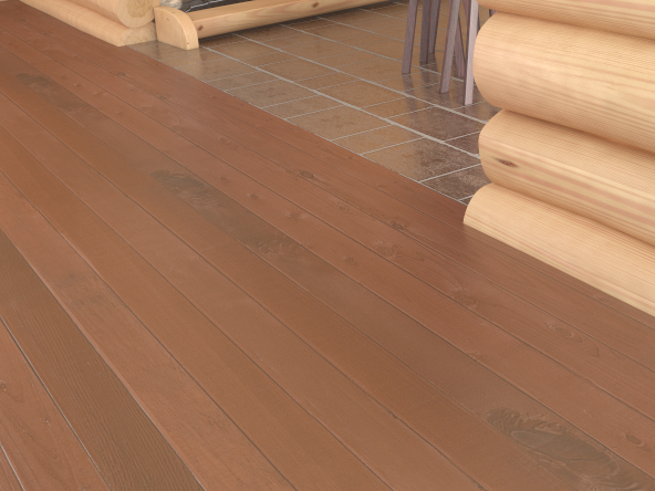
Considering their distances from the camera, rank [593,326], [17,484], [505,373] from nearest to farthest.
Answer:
[17,484], [505,373], [593,326]

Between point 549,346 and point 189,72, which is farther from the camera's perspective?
point 189,72

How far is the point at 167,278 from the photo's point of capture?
3842mm

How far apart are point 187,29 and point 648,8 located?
494 cm

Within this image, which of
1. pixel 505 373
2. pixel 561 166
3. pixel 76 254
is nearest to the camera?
pixel 505 373

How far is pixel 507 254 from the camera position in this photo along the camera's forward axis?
12.5 ft

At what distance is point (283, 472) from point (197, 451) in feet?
0.90

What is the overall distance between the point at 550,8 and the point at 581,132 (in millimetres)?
505

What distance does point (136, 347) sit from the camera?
11.1 ft

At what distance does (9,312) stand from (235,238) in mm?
943

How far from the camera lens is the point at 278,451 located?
2777 mm

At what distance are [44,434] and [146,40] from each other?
5.38 m

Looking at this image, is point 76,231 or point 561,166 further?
point 76,231

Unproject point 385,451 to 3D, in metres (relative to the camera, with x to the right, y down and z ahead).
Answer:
(0.16, 0.57, 2.74)

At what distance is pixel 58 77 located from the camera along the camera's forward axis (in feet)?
22.7

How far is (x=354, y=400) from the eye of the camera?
2973 mm

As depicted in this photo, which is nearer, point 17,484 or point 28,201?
point 17,484

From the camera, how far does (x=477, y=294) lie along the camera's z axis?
352cm

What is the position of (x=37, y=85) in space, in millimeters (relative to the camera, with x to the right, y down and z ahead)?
(-1981, -1095, 6756)

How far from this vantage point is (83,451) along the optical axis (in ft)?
9.37

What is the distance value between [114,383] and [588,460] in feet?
4.86

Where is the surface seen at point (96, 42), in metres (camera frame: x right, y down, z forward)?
(-1.86, -1.64, 7.92)

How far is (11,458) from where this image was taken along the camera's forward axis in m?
2.86
